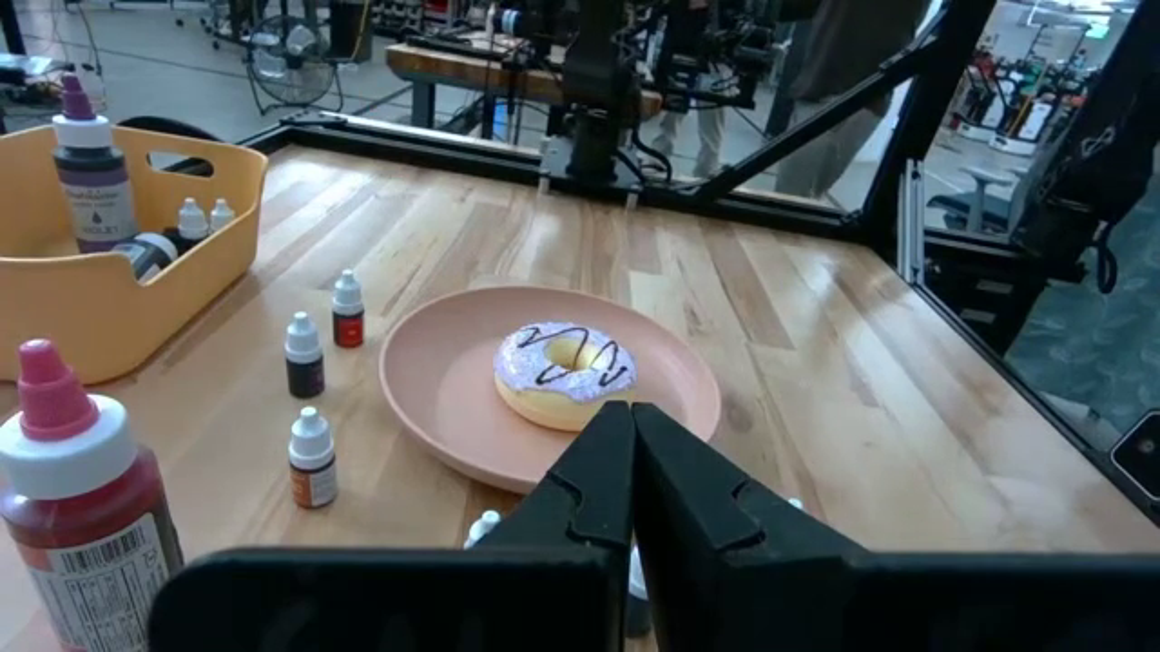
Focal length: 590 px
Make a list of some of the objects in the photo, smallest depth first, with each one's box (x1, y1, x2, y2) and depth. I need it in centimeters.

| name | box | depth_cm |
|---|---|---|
| red squeeze bottle | [0, 340, 183, 652] | 15.7 |
| small dropper bottle | [288, 408, 339, 509] | 24.4 |
| yellow plastic bin | [0, 127, 266, 382] | 28.2 |
| small dropper bottle | [285, 312, 324, 398] | 31.1 |
| donut with purple icing | [493, 322, 638, 431] | 31.3 |
| pink plate | [379, 286, 721, 493] | 34.5 |
| small dropper bottle | [332, 270, 364, 348] | 35.4 |
| purple squeeze bottle | [53, 74, 138, 254] | 35.9 |
| small dropper bottle | [176, 197, 210, 254] | 39.5 |
| small dropper bottle | [210, 197, 236, 234] | 40.1 |
| metal fan | [246, 14, 343, 114] | 304.5 |

